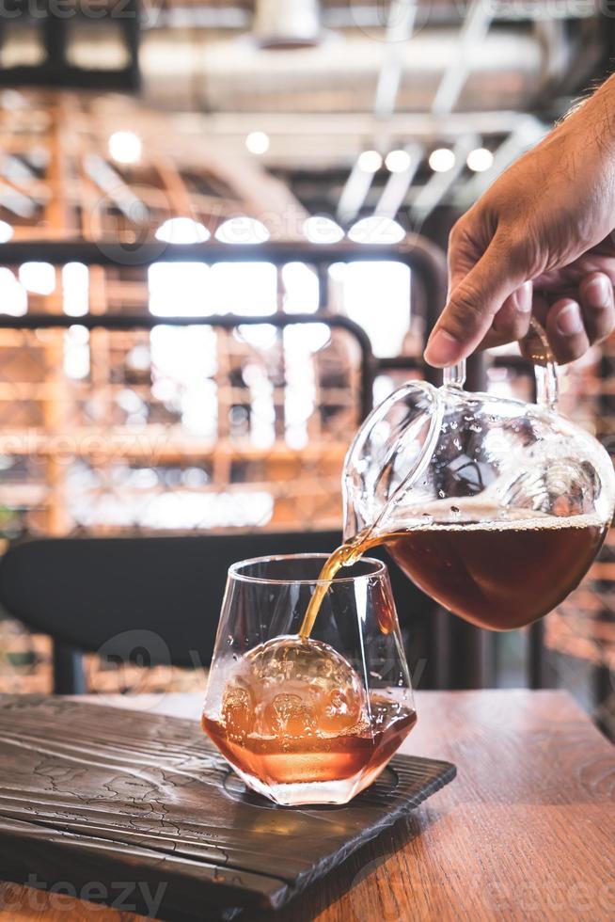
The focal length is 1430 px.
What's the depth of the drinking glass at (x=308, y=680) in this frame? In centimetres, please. 54.2
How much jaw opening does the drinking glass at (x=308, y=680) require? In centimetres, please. 7.8
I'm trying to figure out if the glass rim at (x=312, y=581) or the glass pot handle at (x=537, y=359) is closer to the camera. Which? glass rim
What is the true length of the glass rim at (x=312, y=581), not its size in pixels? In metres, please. 0.064
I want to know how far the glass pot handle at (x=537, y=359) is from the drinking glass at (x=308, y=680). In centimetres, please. 20.9
